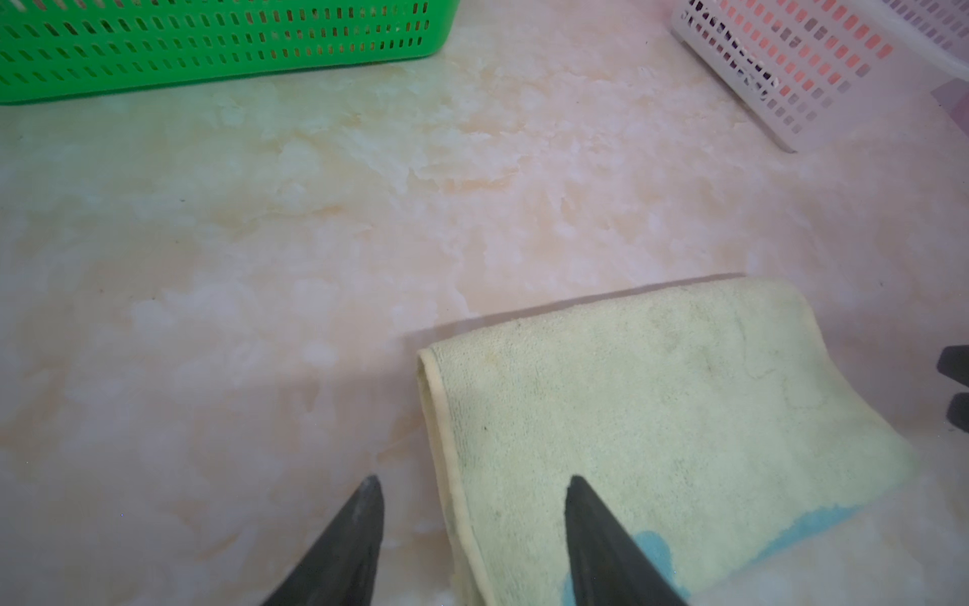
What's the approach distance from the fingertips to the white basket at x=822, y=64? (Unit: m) Estimated 0.26 m.
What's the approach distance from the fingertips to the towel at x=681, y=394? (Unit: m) Estimated 0.09 m.
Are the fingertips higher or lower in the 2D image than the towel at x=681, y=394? The fingertips are lower in the 2D image.
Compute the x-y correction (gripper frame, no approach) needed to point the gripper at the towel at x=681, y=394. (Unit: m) To line the gripper up with the towel at x=681, y=394 in its own frame, it should move 0.12 m right and 0.04 m down.
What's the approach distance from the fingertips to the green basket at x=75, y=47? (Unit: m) Estimated 0.15 m.
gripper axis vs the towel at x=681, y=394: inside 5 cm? no
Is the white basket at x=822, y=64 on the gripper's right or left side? Right, as far as I can tell.
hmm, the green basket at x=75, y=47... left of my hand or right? Left, that's it.
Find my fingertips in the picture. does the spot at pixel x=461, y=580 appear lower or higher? In the picture, the spot at pixel x=461, y=580 appears lower than the fingertips.
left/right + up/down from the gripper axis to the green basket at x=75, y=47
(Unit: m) The gripper should go 0.20 m left and 0.12 m up.
